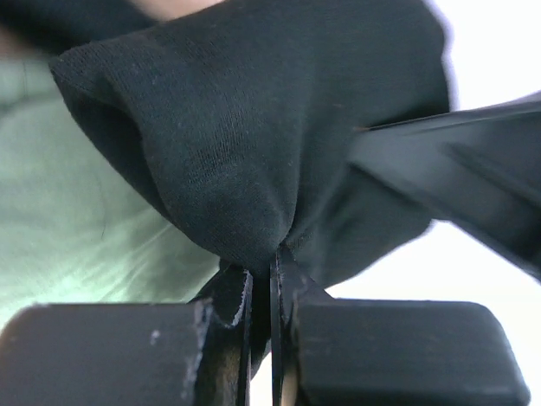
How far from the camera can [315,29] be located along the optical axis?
0.117 metres

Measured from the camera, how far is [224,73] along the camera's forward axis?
9.9 cm

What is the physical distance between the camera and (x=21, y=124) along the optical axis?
12.0 cm

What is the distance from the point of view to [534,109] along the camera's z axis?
0.110 m

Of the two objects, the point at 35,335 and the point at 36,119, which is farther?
the point at 36,119

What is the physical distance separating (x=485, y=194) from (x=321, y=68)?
0.075 meters

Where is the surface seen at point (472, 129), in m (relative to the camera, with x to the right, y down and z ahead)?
(0.072, -0.026, 0.120)

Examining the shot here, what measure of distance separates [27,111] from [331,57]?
11.0cm

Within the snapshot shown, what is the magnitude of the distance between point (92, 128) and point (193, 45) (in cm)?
3.9

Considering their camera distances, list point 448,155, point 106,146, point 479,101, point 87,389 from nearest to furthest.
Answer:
point 87,389, point 106,146, point 448,155, point 479,101

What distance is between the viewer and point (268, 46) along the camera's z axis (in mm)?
107

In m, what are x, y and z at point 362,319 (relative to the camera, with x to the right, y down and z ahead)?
(0.009, 0.011, 0.033)

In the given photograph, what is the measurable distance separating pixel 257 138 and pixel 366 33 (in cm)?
6.2

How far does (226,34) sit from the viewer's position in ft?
0.335

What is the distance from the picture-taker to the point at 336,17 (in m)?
0.120

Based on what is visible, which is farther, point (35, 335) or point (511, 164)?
point (511, 164)

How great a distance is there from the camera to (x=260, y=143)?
10.6 cm

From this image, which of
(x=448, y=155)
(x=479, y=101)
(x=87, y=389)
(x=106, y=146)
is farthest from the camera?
(x=479, y=101)

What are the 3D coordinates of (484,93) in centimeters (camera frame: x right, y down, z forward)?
(24.3, -12.5, 38.0)

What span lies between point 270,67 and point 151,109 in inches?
1.57

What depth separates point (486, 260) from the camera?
0.448 metres

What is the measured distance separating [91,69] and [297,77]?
0.202 feet
